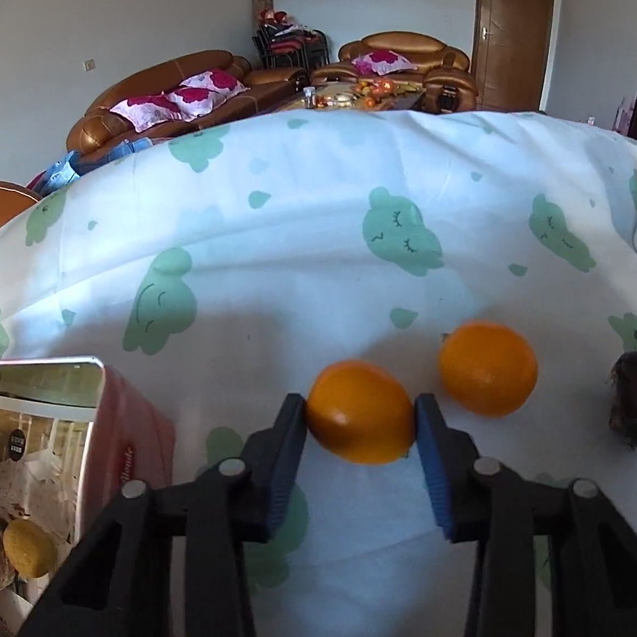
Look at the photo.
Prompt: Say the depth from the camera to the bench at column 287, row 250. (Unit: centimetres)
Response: 18 cm

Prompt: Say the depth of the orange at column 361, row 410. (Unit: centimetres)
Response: 10 cm

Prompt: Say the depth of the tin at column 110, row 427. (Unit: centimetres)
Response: 8 cm

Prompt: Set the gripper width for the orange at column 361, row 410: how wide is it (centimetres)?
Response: 4 cm

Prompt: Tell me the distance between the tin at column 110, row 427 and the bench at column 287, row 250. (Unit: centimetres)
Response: 13 cm

